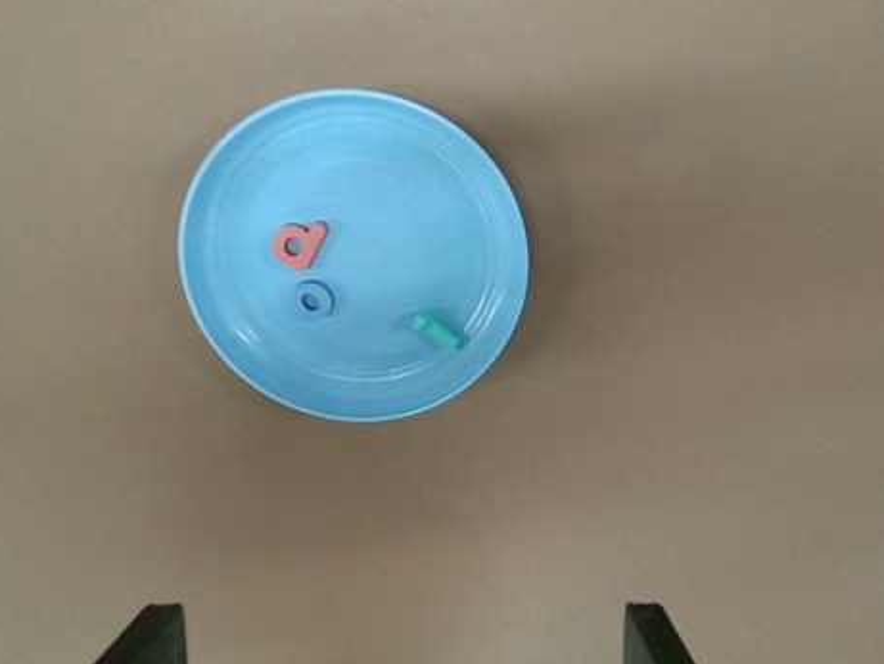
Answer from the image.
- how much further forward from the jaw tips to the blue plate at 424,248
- Approximately 0.282 m.
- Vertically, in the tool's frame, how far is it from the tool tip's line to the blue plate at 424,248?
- Just 0.091 m up.
